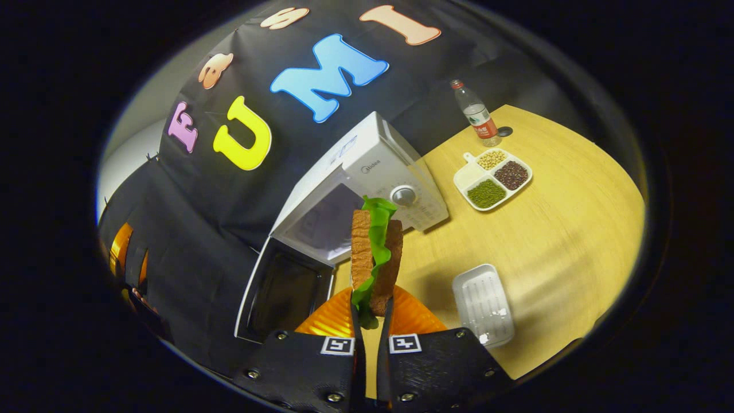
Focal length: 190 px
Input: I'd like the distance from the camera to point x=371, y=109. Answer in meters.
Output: Approx. 0.51m.
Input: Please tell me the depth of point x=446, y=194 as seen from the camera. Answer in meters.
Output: Approx. 0.41m.
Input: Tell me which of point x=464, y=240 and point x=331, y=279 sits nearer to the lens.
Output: Point x=464, y=240.
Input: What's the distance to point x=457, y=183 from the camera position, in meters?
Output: Approx. 0.38m.
